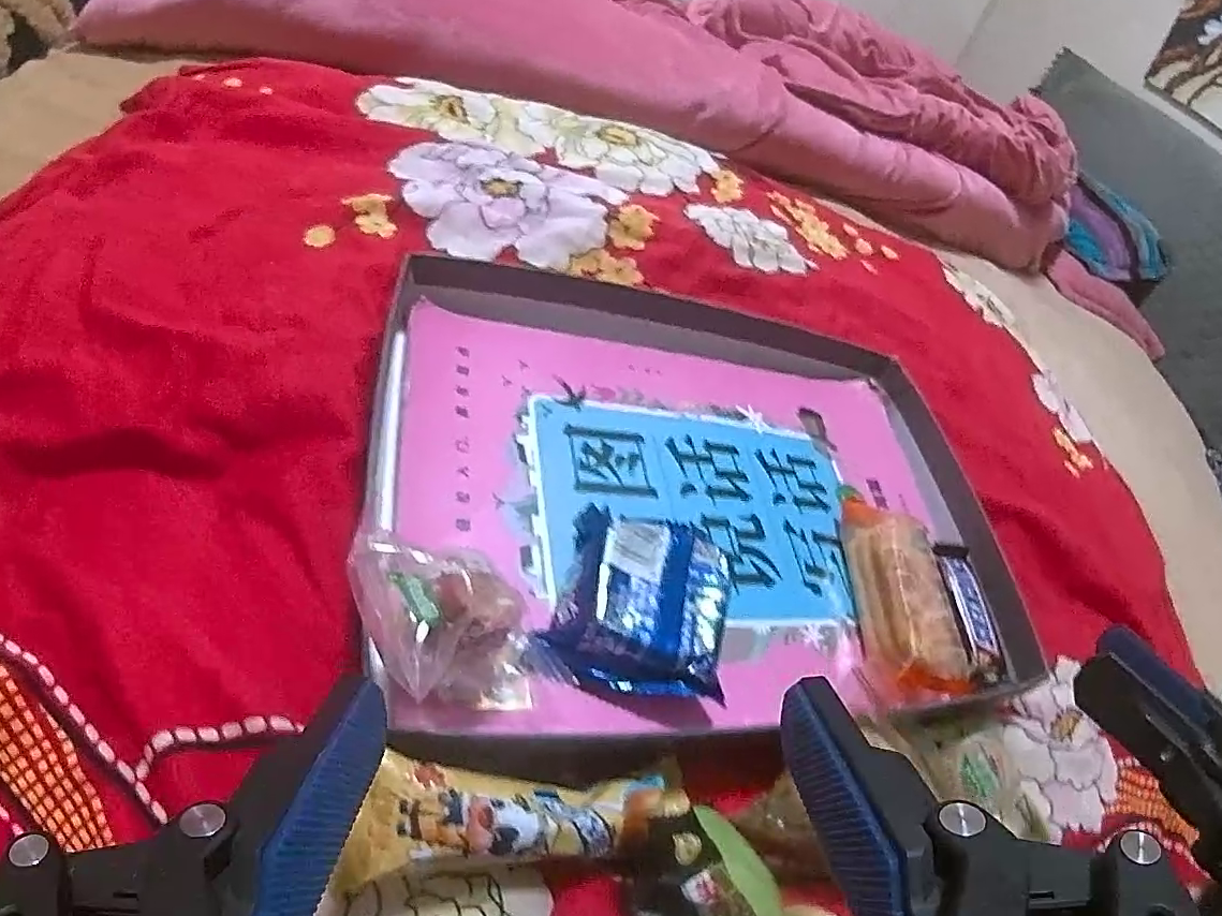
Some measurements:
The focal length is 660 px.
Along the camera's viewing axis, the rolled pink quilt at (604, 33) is 56.5 cm out.
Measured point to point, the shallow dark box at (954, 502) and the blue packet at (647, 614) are 22.4 cm apart.
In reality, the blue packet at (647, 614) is 6.0 cm wide.
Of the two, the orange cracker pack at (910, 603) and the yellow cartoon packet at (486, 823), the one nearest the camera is the yellow cartoon packet.
